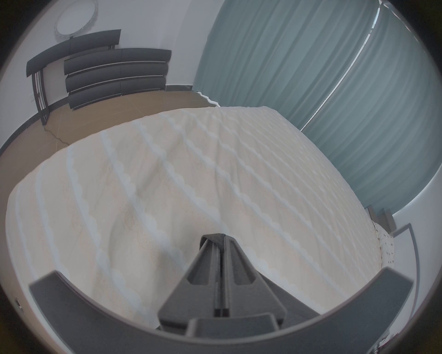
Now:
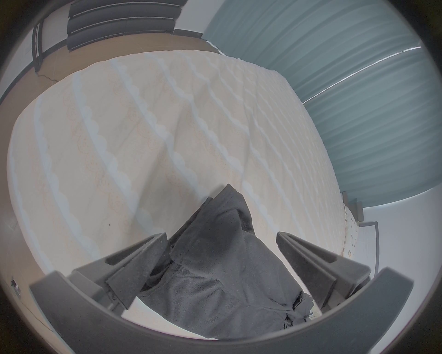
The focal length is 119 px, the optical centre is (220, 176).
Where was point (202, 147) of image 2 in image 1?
[147, 258]
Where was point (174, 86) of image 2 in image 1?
[120, 173]
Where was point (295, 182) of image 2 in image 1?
[306, 249]
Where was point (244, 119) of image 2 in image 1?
[216, 194]
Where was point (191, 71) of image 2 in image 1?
[145, 145]
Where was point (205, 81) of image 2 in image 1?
[160, 154]
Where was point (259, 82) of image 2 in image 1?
[243, 127]
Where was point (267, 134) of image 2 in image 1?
[256, 200]
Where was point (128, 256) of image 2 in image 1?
on the gripper
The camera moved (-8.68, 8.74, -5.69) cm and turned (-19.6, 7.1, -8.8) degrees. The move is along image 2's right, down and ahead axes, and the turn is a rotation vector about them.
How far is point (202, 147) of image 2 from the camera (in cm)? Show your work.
In image 1: (147, 258)
Lens distortion: too large to triangulate
Depth by eye: about 18.1 cm
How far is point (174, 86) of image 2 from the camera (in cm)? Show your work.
In image 1: (120, 173)
Lens distortion: too large to triangulate
Depth by eye: about 17.8 cm
